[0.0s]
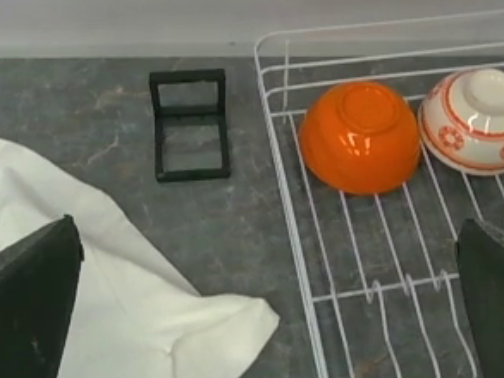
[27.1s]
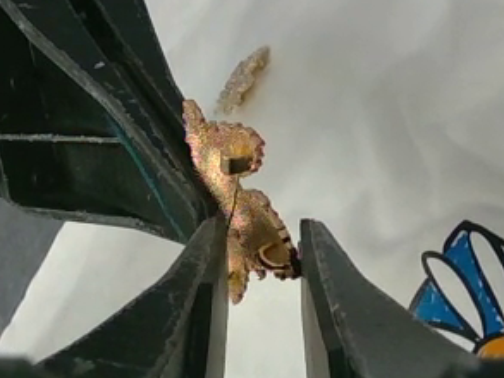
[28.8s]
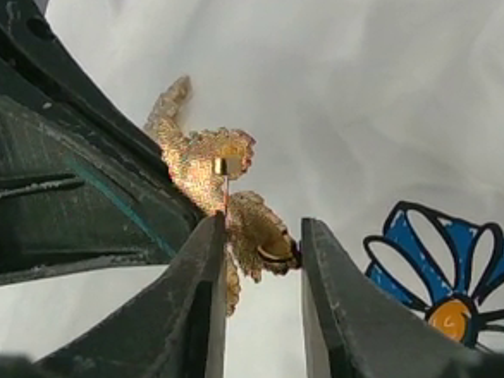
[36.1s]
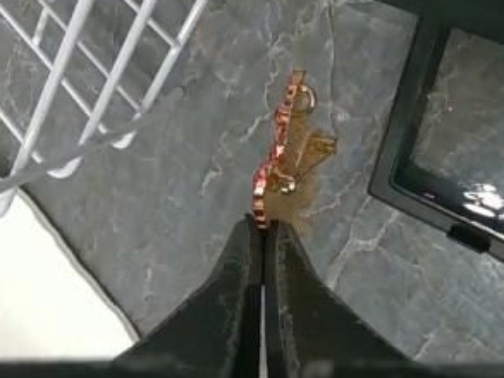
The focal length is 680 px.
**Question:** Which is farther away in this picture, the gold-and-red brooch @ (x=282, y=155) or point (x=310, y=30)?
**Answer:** point (x=310, y=30)

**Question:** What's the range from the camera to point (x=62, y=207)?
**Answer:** roughly 324mm

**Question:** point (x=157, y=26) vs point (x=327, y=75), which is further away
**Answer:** point (x=157, y=26)

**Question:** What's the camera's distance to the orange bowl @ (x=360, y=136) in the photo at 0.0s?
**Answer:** roughly 584mm

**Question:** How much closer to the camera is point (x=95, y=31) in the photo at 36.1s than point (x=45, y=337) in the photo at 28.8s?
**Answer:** 113mm

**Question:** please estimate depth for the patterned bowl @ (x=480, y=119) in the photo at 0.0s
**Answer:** roughly 599mm

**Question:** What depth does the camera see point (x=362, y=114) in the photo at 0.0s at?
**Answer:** roughly 589mm

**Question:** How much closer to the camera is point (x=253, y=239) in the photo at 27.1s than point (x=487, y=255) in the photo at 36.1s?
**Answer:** 50mm

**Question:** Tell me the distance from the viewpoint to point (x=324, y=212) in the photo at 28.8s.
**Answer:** roughly 266mm

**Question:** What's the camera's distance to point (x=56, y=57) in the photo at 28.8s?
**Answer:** roughly 185mm

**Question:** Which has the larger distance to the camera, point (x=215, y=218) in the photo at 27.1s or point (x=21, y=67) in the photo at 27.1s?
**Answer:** point (x=21, y=67) in the photo at 27.1s

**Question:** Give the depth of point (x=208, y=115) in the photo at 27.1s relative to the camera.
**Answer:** roughly 389mm

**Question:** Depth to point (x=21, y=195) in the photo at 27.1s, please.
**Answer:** roughly 205mm

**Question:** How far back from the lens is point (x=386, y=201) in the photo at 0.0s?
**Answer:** roughly 631mm

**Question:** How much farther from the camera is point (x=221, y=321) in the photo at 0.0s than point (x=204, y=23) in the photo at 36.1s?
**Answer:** 315mm

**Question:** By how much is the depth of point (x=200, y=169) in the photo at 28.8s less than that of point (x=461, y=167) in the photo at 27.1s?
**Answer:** 83mm

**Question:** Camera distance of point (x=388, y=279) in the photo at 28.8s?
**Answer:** roughly 234mm

